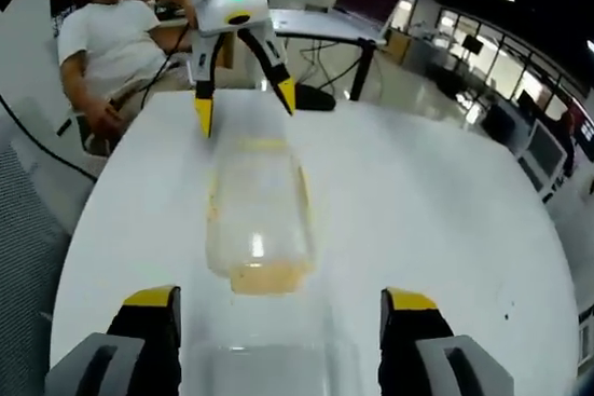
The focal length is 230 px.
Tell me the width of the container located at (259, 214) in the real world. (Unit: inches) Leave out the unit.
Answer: 4.4
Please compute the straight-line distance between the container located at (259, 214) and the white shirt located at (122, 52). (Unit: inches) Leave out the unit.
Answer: 31.2
